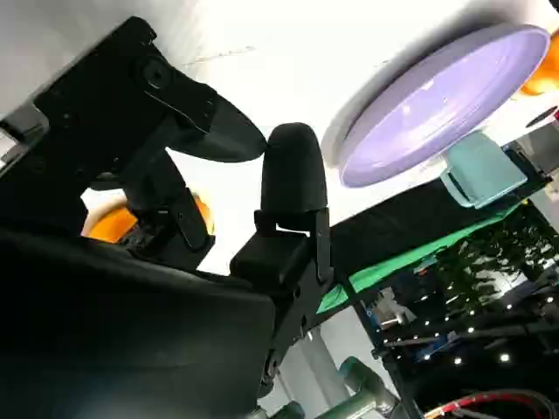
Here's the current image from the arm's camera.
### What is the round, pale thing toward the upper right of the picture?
A light purple plate

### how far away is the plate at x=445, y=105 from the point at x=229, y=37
roughly 0.26 meters

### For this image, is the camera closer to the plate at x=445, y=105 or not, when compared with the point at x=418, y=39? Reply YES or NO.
NO

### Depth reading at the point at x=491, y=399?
roughly 3.64 meters

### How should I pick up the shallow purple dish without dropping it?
Grip it firmly by the rim and keep it level as you lift.

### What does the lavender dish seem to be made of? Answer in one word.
Plastic

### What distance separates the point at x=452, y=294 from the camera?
roughly 3.70 meters

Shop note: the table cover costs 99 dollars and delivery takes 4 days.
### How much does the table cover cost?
99 dollars

